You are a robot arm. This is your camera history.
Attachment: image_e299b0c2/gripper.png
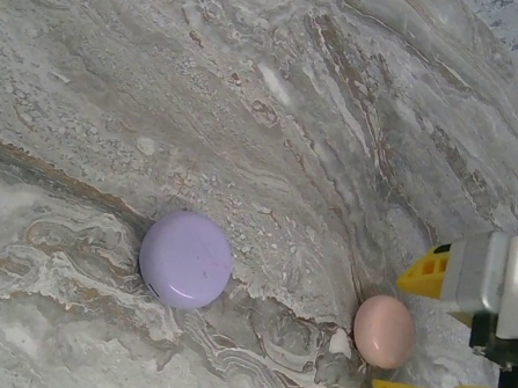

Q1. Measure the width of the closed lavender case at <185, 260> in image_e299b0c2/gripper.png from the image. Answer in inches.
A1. 1.9 inches

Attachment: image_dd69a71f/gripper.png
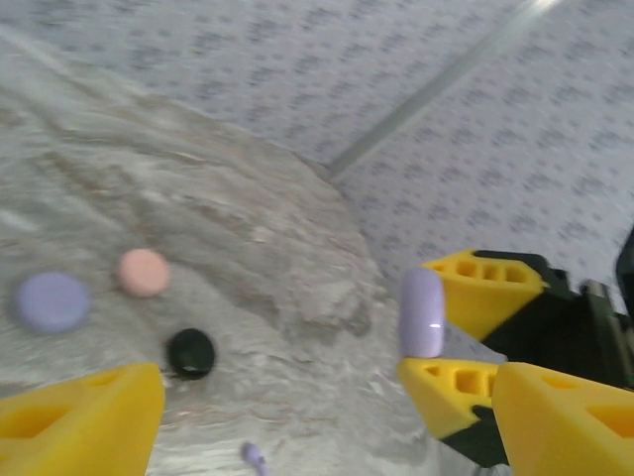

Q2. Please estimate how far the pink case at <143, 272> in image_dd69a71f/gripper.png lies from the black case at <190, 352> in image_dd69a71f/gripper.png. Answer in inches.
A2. 3.5 inches

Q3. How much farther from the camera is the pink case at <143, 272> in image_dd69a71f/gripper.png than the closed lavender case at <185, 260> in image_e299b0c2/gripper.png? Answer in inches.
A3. 5.8 inches

